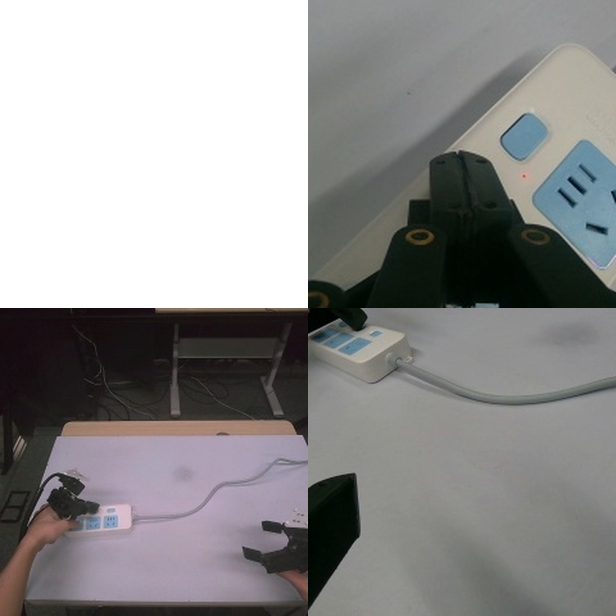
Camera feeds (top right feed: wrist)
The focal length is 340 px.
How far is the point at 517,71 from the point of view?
0.171m

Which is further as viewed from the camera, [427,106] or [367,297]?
[427,106]

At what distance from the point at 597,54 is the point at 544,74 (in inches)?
2.51

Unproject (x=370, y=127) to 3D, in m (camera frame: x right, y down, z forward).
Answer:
(-0.040, -0.012, 0.145)

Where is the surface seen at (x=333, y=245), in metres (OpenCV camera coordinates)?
(-0.050, 0.036, 0.128)

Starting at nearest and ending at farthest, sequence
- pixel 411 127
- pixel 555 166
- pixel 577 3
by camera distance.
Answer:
pixel 555 166 → pixel 411 127 → pixel 577 3

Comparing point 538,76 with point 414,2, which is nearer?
point 538,76

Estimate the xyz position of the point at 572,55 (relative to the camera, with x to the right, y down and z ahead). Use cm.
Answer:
(4.4, -4.0, 14.5)

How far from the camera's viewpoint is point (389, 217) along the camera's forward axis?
92 millimetres

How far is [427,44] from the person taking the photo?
0.163 metres

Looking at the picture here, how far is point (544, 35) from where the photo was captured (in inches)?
7.12

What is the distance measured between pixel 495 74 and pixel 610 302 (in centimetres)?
12.8

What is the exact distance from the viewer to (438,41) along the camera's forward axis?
0.540 ft

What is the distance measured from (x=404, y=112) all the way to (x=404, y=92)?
1.0 centimetres

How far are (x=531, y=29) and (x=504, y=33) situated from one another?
15mm

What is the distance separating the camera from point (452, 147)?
4.46 inches

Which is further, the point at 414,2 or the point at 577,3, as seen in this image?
the point at 577,3

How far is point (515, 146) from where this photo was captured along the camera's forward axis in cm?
12.7

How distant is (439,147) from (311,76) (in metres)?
0.064

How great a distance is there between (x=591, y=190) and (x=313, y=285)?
10.2 centimetres

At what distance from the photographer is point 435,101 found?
155 millimetres

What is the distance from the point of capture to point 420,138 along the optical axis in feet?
0.488

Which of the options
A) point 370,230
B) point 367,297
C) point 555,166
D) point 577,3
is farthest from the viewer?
point 577,3
